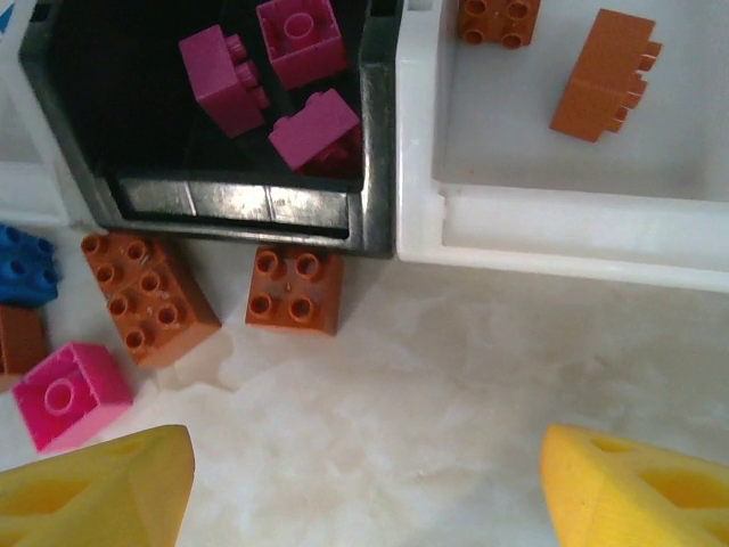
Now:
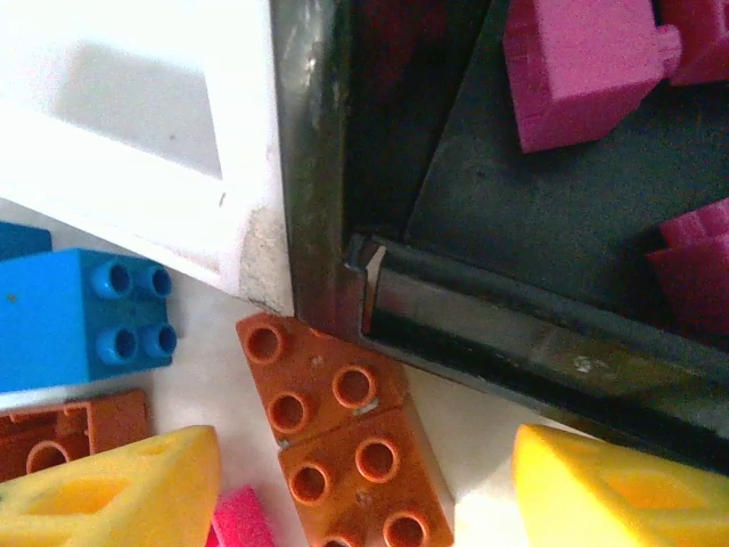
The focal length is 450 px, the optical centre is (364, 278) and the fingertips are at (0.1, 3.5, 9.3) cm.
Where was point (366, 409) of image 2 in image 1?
[143, 261]
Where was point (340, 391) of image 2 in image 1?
[130, 255]
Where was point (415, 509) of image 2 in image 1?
[170, 302]
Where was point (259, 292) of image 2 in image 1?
[77, 215]
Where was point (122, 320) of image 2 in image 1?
[15, 257]
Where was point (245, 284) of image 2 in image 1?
[70, 213]
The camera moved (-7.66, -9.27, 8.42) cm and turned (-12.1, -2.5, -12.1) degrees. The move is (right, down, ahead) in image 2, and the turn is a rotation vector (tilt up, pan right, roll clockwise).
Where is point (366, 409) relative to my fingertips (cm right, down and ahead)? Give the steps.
Same point in image 1: (143, 261)
Lens distortion: small
Without the rotation = (143, 261) rotated by (12.1, 2.5, 12.1) degrees = (177, 120)
Disparity in y = 120 − 409 = -289 px
Pixels from centre = 120 − 278 = -158 px
Depth = (focal length × move down − pixels from centre × move ahead) ÷ disparity = (450 × (-9.27) − (-158) × 8.42) ÷ (-289) = (-4171.5 − (-1330.36)) ÷ (-289) = -2841.14 ÷ (-289) = 9.8 cm
Right of the camera = (x − centre x) × depth ÷ focal length = (366 − 364) × 9.8 ÷ 450 = 0.0 cm
Down from the camera = (y − centre y) × depth ÷ focal length = (409 − 278) × 9.8 ÷ 450 = 2.9 cm
From the fingertips = (right, down, depth) − fingertips = (0.0, 2.9, 9.8) − (0.1, 3.5, 9.3) = (-0.1, -0.6, 0.5) cm
Between the fingers? maybe
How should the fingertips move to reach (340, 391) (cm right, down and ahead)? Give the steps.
Same point in image 1: (130, 255)
Lens distortion: small
Without the rotation = (130, 255) rotated by (12.1, 2.5, 12.1) degrees = (165, 111)
Disparity in y = 111 − 391 = -280 px
Pixels from centre = 111 − 278 = -167 px
Depth = (focal length × move down − pixels from centre × move ahead) ÷ disparity = (450 × (-9.27) − (-167) × 8.42) ÷ (-280) = (-4171.5 − (-1406.14)) ÷ (-280) = -2765.36 ÷ (-280) = 9.9 cm
Right of the camera = (x − centre x) × depth ÷ focal length = (340 − 364) × 9.9 ÷ 450 = -0.5 cm
Down from the camera = (y − centre y) × depth ÷ focal length = (391 − 278) × 9.9 ÷ 450 = 2.5 cm
From the fingertips = (right, down, depth) − fingertips = (-0.5, 2.5, 9.9) − (0.1, 3.5, 9.3) = (-0.6, -1.0, 0.6) cm
Between the fingers? maybe
